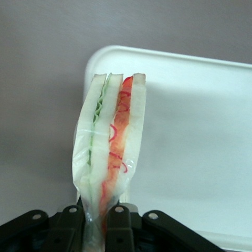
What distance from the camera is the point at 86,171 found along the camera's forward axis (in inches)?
4.81

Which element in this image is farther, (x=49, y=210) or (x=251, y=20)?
(x=49, y=210)

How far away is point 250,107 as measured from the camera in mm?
251

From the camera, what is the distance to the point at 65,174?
0.288 meters

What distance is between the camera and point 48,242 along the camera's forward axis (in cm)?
8.2

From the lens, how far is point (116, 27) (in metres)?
0.226

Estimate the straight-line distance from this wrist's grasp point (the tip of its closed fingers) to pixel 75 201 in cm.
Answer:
16.3

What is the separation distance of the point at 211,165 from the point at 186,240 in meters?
0.206

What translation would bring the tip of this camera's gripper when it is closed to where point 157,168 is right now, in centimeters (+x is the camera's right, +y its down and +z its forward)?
(6.2, 0.3, 11.9)

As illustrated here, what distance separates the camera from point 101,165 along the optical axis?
4.84 inches

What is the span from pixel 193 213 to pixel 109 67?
241 millimetres

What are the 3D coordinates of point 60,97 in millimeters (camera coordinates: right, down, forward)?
(-82, -36, 251)

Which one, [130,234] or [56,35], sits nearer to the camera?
[130,234]

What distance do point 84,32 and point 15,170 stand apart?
212 millimetres

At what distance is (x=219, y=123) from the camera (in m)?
0.258

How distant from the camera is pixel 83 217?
114 mm

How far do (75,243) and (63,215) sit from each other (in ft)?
0.079

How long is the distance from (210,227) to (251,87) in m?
0.212

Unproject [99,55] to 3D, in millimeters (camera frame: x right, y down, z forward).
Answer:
(-31, -81, 235)

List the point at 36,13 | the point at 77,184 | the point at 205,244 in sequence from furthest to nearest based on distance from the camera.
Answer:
1. the point at 36,13
2. the point at 77,184
3. the point at 205,244

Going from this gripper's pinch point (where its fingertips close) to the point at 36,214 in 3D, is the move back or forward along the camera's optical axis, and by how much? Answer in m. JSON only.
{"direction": "back", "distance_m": 0.054}

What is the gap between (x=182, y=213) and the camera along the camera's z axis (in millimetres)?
305

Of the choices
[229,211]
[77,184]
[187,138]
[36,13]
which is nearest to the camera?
[77,184]

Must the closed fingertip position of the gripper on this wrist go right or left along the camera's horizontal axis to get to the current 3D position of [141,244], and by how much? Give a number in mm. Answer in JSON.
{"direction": "right", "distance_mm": 28}

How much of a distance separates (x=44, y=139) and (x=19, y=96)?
0.206 ft

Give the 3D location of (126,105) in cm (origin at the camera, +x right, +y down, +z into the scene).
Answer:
(0.0, -1.5, 14.5)

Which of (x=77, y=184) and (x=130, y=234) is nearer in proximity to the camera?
(x=130, y=234)
